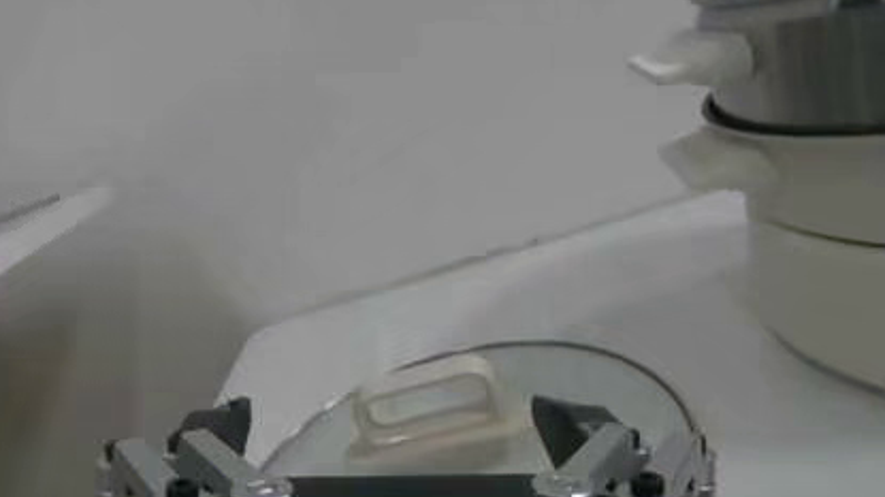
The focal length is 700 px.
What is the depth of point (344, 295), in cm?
77.1
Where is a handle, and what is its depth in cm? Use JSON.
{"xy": [702, 58], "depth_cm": 35.5}
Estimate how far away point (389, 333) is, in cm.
64.3
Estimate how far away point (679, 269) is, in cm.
56.8
